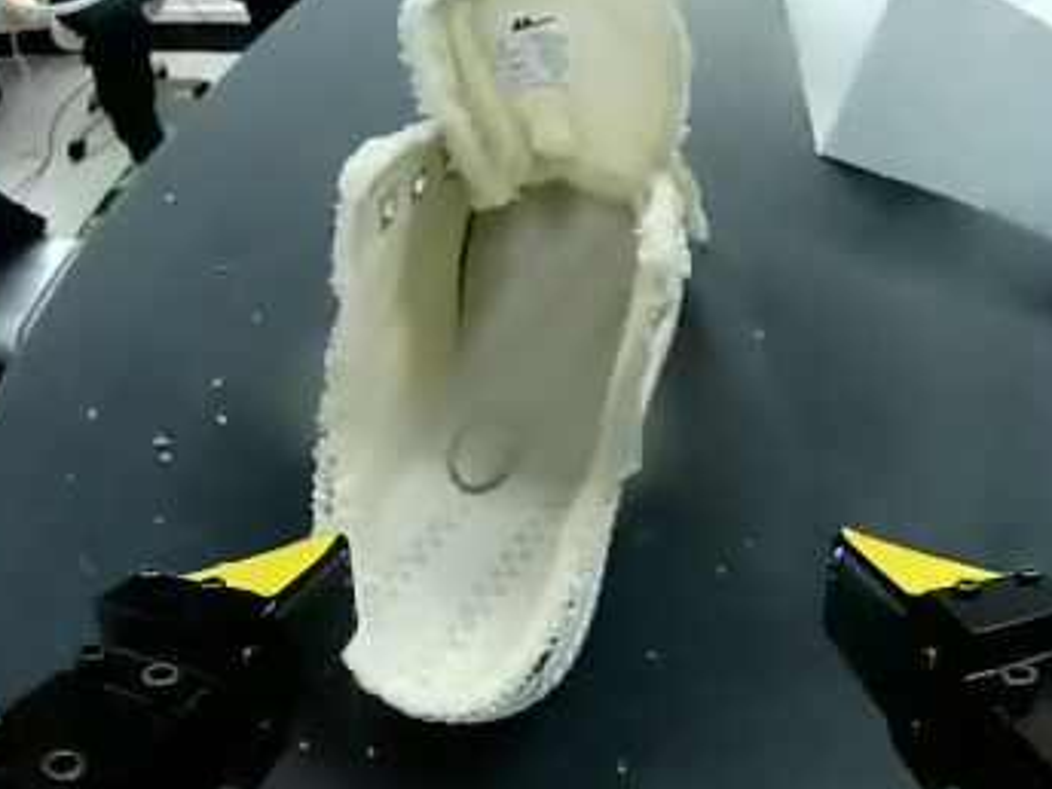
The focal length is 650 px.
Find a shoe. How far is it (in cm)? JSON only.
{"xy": [460, 496], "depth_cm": 19.9}
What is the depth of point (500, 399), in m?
0.226
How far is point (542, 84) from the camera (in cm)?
20.4
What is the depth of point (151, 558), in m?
0.170
